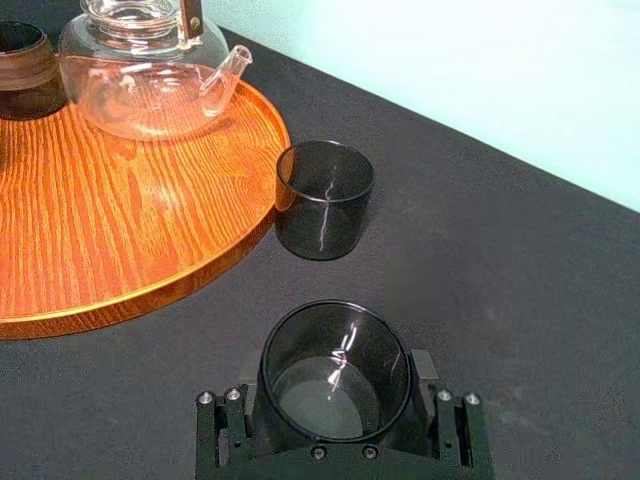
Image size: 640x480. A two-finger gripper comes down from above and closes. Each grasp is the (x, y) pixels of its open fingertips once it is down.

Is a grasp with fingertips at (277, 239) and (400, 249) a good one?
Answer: No

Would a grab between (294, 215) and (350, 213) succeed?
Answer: No

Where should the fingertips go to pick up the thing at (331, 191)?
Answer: [[260, 192], [381, 209]]

